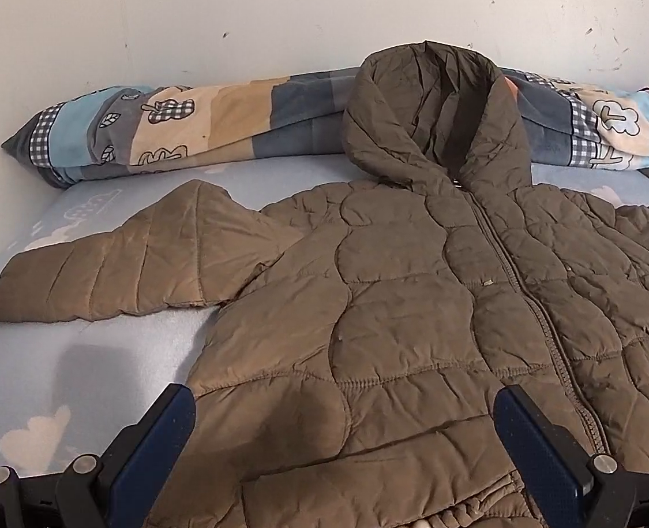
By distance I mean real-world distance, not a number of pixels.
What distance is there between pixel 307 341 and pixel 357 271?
0.279ft

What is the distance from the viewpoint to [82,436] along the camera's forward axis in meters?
0.204

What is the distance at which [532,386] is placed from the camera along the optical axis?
0.587 ft

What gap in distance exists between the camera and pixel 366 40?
89.1 cm

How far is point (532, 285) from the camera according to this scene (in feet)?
0.871

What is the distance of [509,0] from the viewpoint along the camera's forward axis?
0.745 meters

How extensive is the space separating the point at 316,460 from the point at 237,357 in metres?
0.087

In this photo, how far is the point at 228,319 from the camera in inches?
9.95

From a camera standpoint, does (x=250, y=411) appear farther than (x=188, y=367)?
No

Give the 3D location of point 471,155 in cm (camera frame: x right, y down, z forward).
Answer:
(20.0, -15.2, 44.6)

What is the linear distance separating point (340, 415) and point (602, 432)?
159 mm

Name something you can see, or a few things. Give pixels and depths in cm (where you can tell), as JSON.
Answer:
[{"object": "brown quilted hooded jacket", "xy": [405, 302], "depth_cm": 25.3}, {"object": "rolled patchwork blanket", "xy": [173, 124], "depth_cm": 59.7}, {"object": "pale blue bed sheet", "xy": [30, 390]}]

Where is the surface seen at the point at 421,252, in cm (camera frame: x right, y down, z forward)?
(8.7, -1.1, 31.1)

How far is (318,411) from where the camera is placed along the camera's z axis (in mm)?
183

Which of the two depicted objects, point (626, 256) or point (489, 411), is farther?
point (626, 256)

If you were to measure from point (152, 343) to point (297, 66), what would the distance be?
94.3 centimetres

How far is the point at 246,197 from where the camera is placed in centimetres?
50.7

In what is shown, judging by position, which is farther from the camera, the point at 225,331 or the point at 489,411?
the point at 225,331
